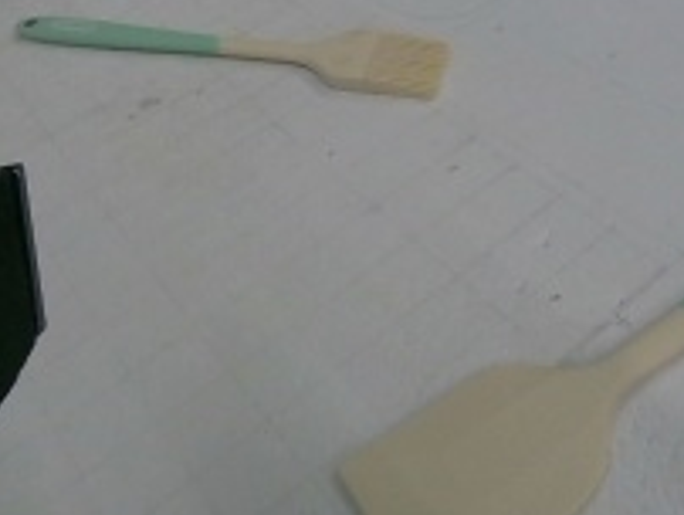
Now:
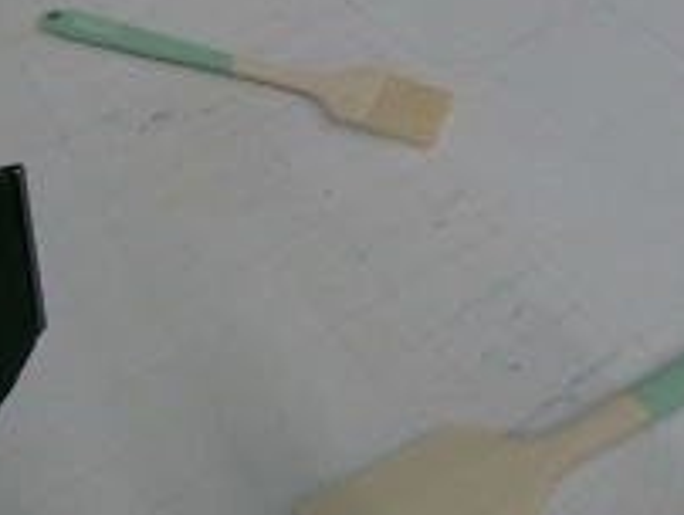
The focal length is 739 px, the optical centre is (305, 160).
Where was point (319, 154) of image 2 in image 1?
[318, 117]
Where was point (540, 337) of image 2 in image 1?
[577, 264]
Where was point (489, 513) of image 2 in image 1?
[551, 448]
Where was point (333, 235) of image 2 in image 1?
[342, 192]
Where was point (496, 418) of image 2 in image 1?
[543, 350]
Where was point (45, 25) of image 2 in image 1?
[22, 33]
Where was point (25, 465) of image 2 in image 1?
[31, 461]
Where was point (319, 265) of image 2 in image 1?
[331, 223]
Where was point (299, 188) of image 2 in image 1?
[301, 151]
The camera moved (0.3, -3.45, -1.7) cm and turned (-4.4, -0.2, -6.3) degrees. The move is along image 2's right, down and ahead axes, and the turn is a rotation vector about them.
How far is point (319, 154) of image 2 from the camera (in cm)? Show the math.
Match in image 1: (318, 117)
Lens distortion: small
Corrected for the turn = (318, 117) rotated by (4.4, 0.2, 6.3) degrees = (328, 62)
Disparity in y = 62 - 154 = -92 px
Pixels from centre = 62 - 160 = -98 px
Depth = (focal length × move down - pixels from centre × move ahead) / disparity = (739 × (-3.45) - (-98) × (-1.7)) / (-92) = (-2549.55 - 166.6) / (-92) = -2716.15 / (-92) = 29.5 cm
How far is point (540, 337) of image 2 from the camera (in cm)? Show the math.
Match in image 1: (577, 264)
Lens distortion: small
Corrected for the turn = (577, 264) rotated by (4.4, 0.2, 6.3) degrees = (568, 236)
Disparity in y = 236 - 337 = -101 px
Pixels from centre = 236 - 160 = 76 px
Depth = (focal length × move down - pixels from centre × move ahead) / disparity = (739 × (-3.45) - 76 × (-1.7)) / (-101) = (-2549.55 - (-129.2)) / (-101) = -2420.35 / (-101) = 24.0 cm
